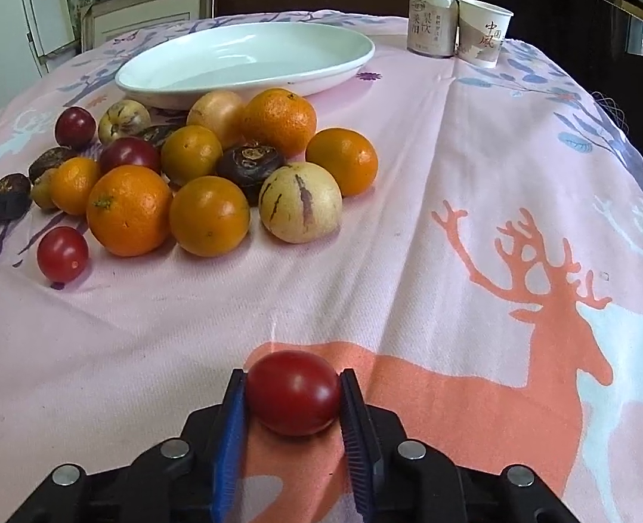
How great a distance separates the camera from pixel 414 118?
0.270 meters

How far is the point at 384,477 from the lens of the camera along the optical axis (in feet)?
0.223

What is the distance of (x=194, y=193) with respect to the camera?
0.154 m

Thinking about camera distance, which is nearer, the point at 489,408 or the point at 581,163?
the point at 489,408

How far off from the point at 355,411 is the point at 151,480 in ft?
0.181

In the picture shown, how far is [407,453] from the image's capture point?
72 millimetres

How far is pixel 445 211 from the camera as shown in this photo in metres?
0.190

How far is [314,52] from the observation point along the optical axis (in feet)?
1.213

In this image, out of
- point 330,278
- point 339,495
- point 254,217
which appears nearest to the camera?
point 339,495

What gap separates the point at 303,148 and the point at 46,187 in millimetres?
172

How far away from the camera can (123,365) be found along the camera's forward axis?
0.421ft

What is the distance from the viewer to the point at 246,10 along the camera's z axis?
1051 millimetres

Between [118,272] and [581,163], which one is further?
[581,163]

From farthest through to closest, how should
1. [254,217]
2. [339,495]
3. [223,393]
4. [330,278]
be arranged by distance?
[254,217], [330,278], [223,393], [339,495]

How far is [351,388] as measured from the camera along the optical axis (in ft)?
0.339

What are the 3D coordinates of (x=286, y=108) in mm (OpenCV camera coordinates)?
(-20, -91, 206)

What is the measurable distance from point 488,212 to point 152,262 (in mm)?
180

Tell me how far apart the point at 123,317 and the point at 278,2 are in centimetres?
126.5

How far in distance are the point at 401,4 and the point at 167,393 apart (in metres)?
1.250

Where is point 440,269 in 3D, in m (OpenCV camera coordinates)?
(0.055, 0.003, 0.163)

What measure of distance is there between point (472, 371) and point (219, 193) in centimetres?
12.8

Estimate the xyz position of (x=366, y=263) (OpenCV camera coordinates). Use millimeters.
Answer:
(20, 1, 167)

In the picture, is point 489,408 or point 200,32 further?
point 200,32
